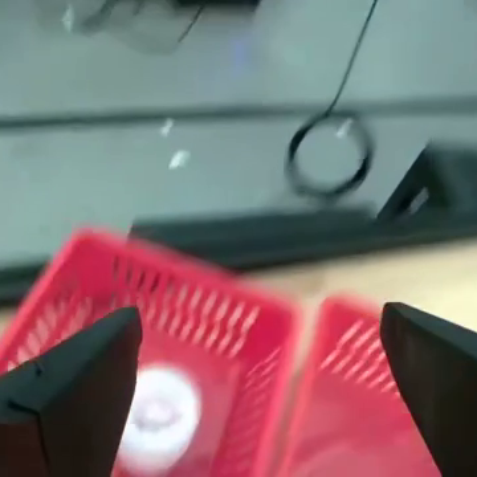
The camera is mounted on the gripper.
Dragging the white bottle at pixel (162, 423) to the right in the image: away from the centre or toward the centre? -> toward the centre
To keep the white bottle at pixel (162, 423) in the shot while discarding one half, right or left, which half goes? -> right
